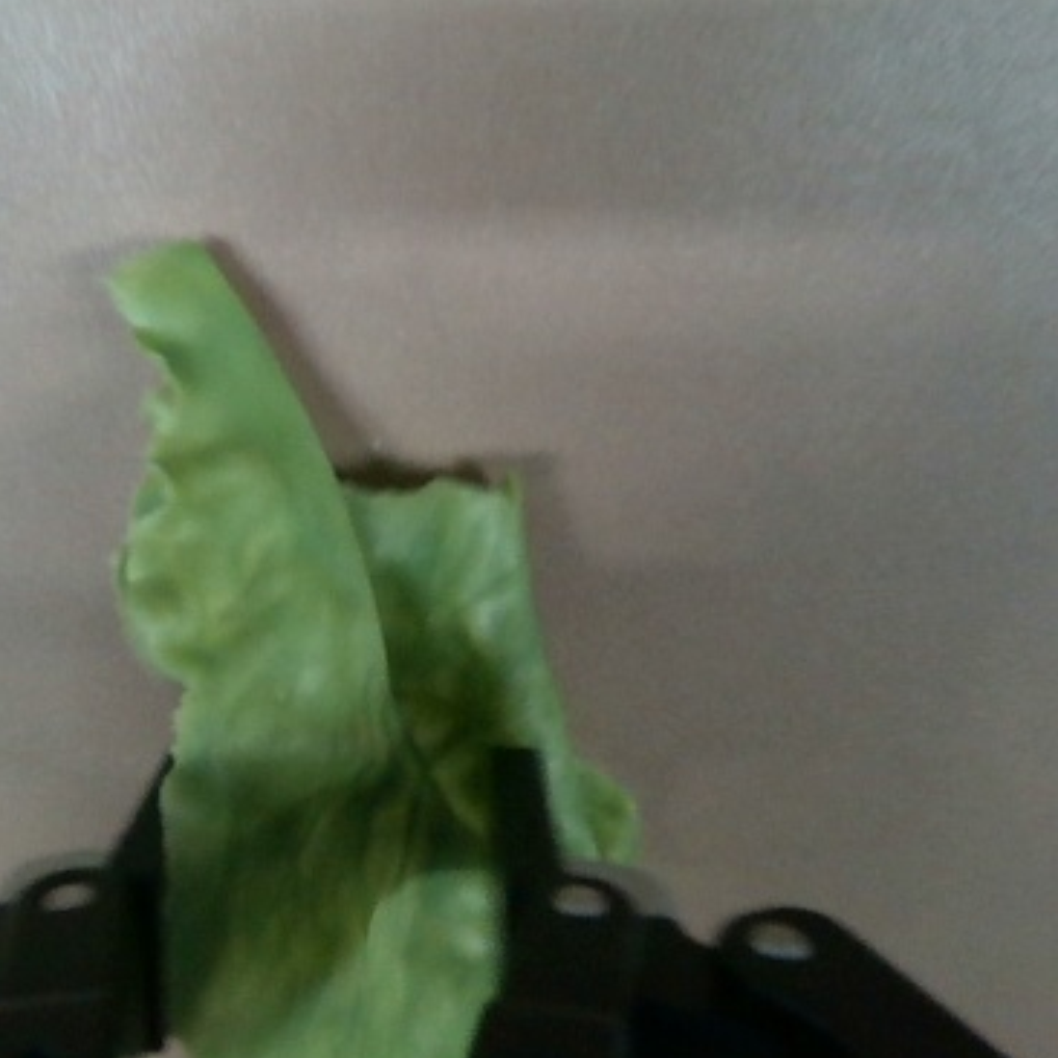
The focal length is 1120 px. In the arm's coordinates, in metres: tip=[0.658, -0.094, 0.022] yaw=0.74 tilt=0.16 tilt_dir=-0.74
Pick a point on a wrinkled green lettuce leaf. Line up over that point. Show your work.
Wrinkled green lettuce leaf: pixel (313, 724)
Spot straight below the gripper: (352, 840)
Error right in the picture ≈ -0.004 m
Error up in the picture ≈ 0.027 m
Picture right, in the arm's axes = (cos(yaw), sin(yaw)) = (cos(0.74), sin(0.74)) = (0.738, 0.674)
Picture up, in the arm's axes = (-sin(yaw), cos(yaw)) = (-0.674, 0.738)
Move = error right × picture right + error up × picture up = -0.004 × (0.738, 0.674) + 0.027 × (-0.674, 0.738) = (-0.021, 0.017) m
Target = tip + move = (0.658, -0.094) + (-0.021, 0.017) = (0.637, -0.077) m
Length of the move = √((-0.021)² + 0.017²) = 0.027 m
Lined up before moving (within 0.02 m)? 0.027 ≥ 0.02, so no
